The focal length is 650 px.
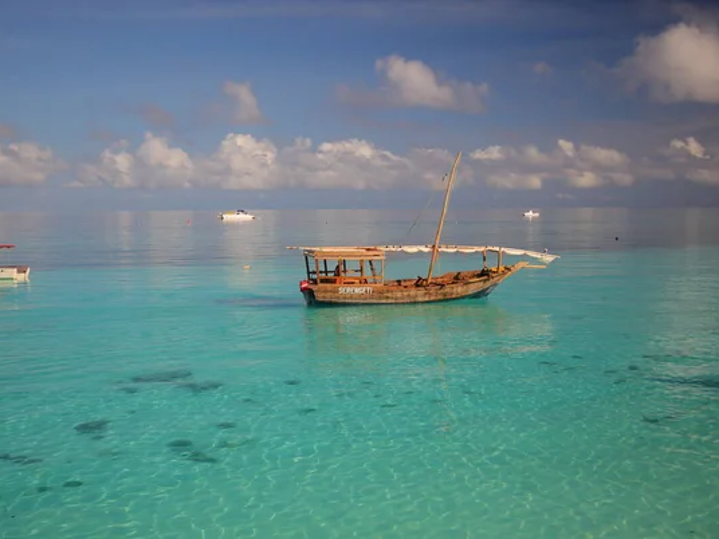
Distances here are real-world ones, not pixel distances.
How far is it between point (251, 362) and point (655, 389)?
1607 cm

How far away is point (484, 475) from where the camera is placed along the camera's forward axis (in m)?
16.9

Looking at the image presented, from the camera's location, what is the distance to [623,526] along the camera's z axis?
47.1 feet

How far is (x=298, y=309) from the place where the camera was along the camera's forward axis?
140 feet

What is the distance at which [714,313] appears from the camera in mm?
39928

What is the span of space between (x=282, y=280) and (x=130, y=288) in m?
13.1

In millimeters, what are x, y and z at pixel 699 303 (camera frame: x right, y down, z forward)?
(22586, 2276, 43638)

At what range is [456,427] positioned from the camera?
20176mm

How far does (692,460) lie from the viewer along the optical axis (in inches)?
692

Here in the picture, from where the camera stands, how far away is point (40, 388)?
24099 mm

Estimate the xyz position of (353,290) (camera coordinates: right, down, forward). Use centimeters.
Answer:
(-39, 132, 4109)

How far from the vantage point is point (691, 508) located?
49.6 ft

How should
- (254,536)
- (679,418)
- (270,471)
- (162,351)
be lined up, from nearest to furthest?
(254,536)
(270,471)
(679,418)
(162,351)

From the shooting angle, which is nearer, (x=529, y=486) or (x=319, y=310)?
(x=529, y=486)

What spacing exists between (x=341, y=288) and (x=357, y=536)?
90.3 ft

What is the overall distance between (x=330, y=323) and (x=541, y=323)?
1205 centimetres

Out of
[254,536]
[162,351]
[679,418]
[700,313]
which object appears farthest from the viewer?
[700,313]

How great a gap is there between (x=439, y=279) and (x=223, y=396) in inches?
929

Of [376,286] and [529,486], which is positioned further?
[376,286]

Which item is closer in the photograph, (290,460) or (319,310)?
(290,460)

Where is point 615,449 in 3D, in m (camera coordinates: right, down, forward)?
(7.13, 5.04, 18.29)

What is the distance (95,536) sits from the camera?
13938mm

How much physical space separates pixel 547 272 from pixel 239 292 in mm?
31036
